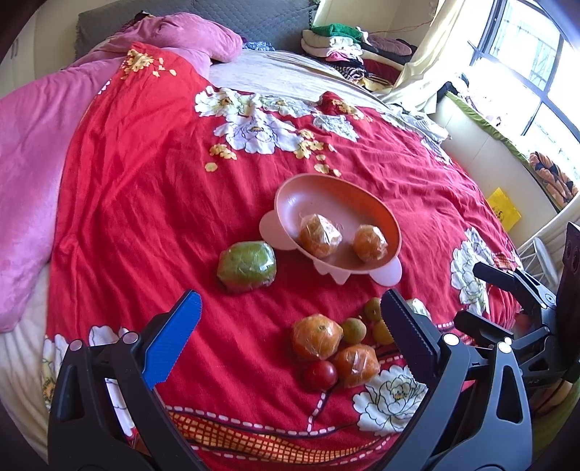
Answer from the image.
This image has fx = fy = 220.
Seen from the camera, pixel (437, 116) lies at a depth of 1456 mm.
distance from pixel (411, 404) to pixel (433, 280) is roughly 156 mm
The depth of pixel (411, 404) is 147 mm.
